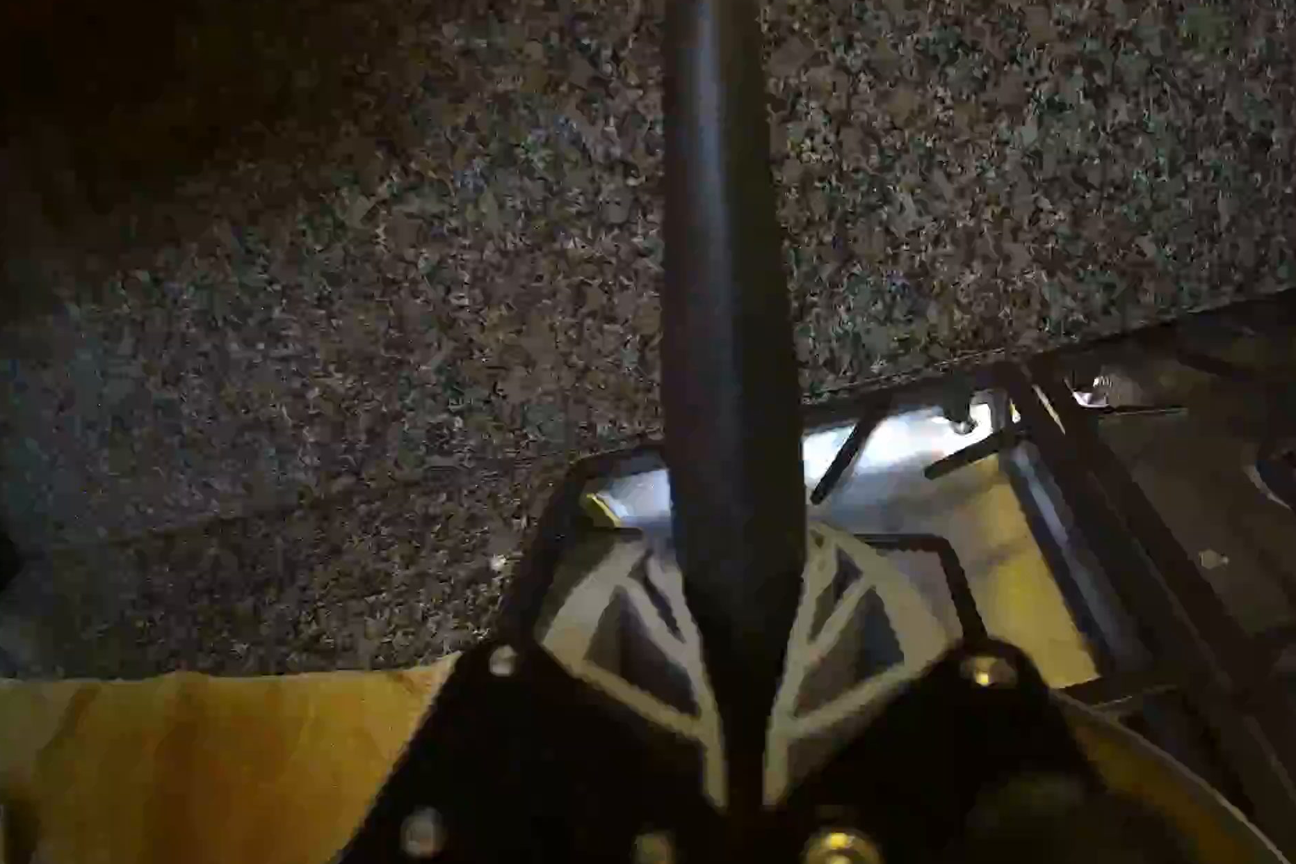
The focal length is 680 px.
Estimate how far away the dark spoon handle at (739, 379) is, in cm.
10.3
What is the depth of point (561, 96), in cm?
42.0
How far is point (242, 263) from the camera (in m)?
0.47
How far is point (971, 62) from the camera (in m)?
0.41
